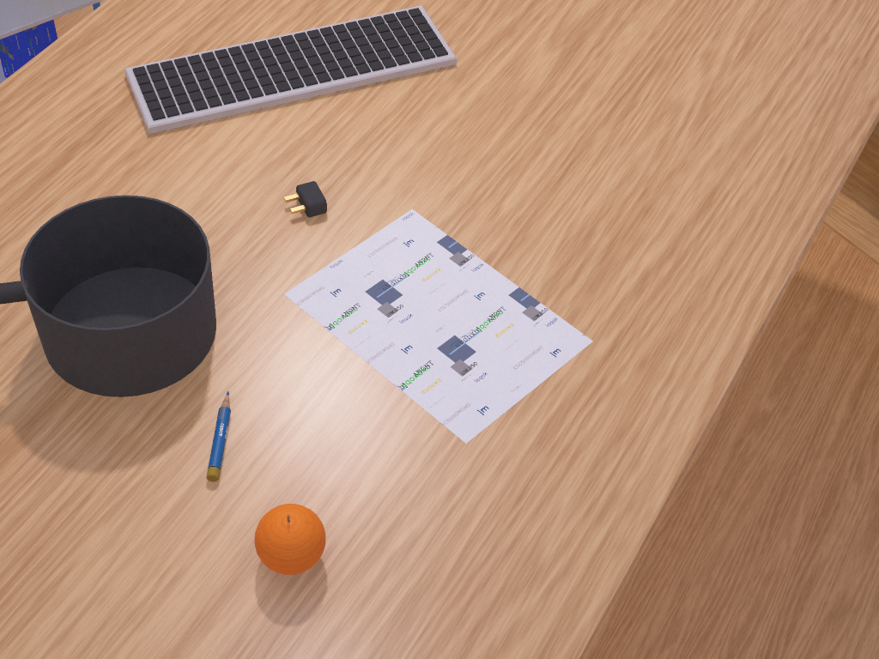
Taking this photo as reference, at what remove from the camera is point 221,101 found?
5.729 ft

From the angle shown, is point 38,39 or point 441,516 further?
point 38,39

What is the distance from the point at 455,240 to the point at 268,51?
1.396ft

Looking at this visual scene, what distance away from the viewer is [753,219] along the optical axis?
1664 mm

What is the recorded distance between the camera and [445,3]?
76.29 inches

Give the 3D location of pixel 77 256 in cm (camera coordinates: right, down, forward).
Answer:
(-41.4, -8.4, 151.5)

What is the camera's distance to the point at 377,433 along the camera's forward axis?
1.423m

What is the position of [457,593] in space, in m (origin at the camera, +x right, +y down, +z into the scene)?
(0.018, 0.259, 1.300)

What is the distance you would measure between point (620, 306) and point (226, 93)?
607 mm

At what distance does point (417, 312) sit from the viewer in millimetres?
1539

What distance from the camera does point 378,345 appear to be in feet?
4.934

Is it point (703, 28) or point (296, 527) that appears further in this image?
point (703, 28)

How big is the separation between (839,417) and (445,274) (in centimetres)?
99.8

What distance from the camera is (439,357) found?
1496mm

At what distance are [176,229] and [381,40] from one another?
50.2 centimetres

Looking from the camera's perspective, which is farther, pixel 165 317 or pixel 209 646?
pixel 165 317

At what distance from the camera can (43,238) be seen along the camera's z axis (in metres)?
1.452

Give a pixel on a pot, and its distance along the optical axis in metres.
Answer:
(119,287), 1.542 metres
